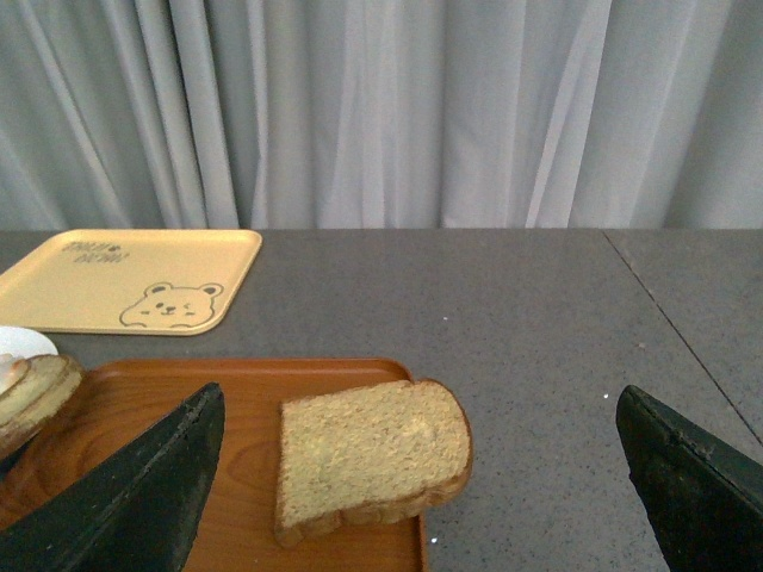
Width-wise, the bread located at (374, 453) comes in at 14.1 centimeters.
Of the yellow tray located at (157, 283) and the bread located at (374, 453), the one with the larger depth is the yellow tray.
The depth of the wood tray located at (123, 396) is 42.8 centimeters.
